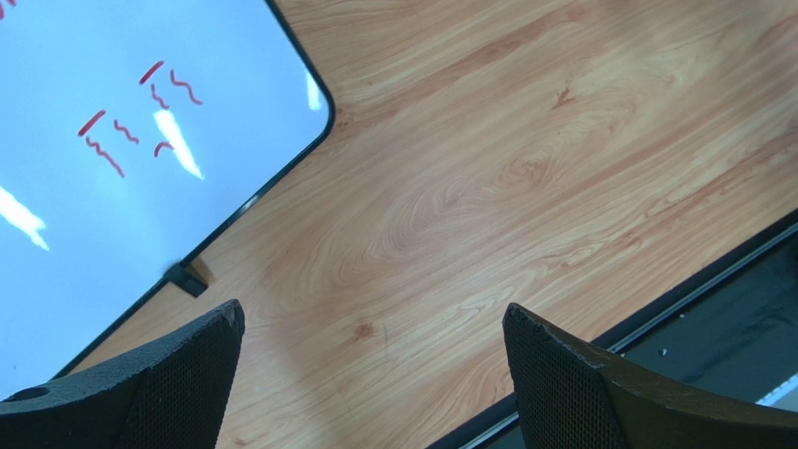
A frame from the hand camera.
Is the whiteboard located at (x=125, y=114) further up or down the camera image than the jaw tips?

up

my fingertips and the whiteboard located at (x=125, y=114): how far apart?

206mm

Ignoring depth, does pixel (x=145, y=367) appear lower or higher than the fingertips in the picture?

lower

